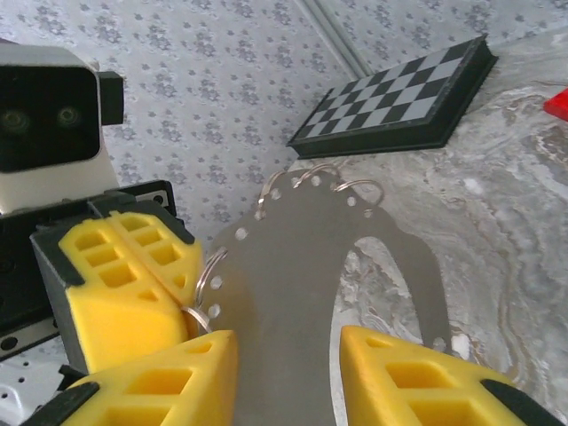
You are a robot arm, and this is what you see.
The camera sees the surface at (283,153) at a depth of 80.7 cm.
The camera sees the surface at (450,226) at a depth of 36.1 cm.
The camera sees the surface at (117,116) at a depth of 16.1 cm.
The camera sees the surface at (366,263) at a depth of 41.0 cm.
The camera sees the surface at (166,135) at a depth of 69.4 cm.
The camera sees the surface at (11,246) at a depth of 13.6 cm.
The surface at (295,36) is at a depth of 76.5 cm.
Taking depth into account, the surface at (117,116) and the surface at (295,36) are 70.3 cm apart.
